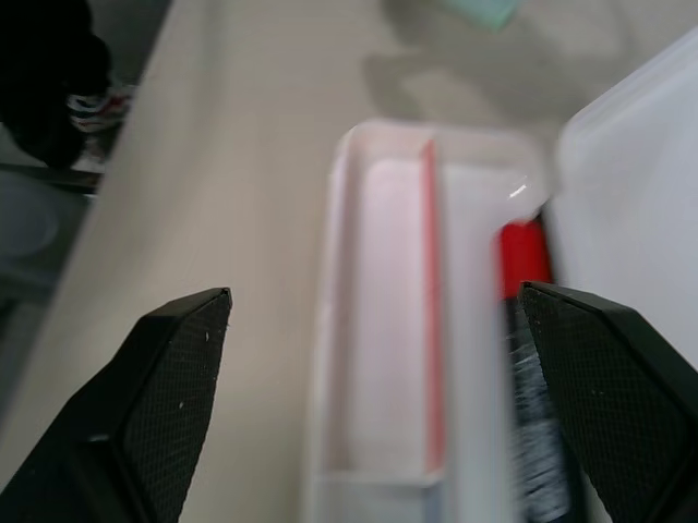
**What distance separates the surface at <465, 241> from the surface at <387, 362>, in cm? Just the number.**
6.2

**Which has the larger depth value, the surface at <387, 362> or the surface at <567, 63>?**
surface at <567, 63>

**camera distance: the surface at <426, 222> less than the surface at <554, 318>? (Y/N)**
N

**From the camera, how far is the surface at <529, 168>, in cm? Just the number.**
19.9

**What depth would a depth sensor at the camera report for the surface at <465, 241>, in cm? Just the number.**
18.4

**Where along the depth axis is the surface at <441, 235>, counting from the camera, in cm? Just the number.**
18.3

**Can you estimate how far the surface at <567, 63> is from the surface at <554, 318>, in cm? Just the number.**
20.3

